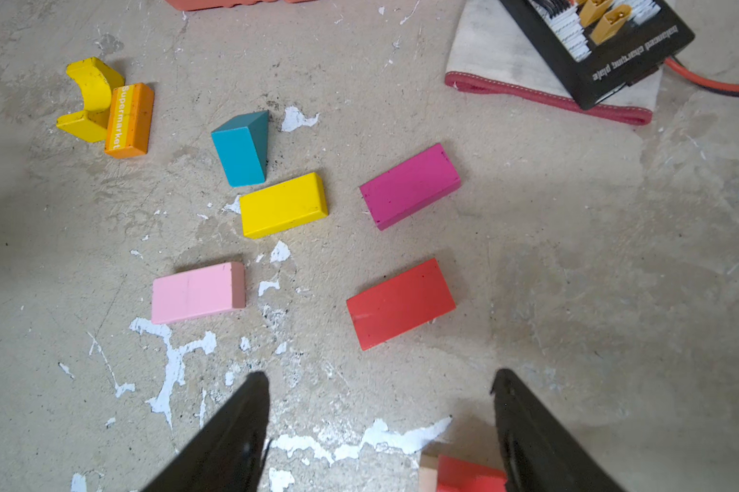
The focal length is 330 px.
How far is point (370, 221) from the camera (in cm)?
22.4
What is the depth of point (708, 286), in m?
0.178
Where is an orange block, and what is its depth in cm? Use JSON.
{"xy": [131, 100], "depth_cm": 27.3}
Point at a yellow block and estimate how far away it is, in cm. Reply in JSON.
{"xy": [288, 204], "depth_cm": 22.2}
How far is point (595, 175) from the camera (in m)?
0.204
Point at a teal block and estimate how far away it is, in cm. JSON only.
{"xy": [240, 138], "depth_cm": 23.1}
